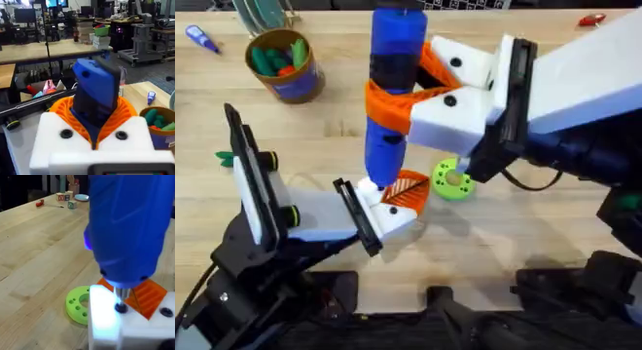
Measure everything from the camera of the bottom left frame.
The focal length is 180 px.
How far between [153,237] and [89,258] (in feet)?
1.388

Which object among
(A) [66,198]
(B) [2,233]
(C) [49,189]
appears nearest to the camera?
(B) [2,233]

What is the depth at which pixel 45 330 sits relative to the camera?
0.310 m

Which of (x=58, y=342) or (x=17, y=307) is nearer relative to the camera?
(x=58, y=342)

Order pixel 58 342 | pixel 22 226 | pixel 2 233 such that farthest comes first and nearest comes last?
pixel 22 226, pixel 2 233, pixel 58 342

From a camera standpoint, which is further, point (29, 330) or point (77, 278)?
point (77, 278)

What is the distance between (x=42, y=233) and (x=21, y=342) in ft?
1.290

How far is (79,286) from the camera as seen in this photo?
0.413 meters

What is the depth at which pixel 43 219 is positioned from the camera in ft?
2.280

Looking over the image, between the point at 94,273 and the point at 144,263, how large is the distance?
0.363 meters

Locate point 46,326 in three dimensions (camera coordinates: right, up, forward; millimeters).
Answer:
(-75, -116, 317)

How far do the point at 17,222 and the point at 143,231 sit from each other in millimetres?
638

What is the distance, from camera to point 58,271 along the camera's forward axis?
449 mm

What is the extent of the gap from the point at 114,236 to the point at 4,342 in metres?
0.285

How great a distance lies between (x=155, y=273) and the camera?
1.611 ft

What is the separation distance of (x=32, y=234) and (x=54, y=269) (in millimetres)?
202

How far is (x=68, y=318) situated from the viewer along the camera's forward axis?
0.337 meters

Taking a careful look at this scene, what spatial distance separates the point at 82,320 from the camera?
0.319 meters

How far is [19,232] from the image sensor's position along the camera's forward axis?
1.922 feet

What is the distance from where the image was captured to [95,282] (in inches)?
16.97

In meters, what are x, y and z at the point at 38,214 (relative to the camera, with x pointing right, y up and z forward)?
(-0.201, 0.197, 0.725)

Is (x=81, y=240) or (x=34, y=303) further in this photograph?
(x=81, y=240)

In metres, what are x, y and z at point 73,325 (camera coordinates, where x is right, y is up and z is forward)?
(-0.027, -0.116, 0.326)
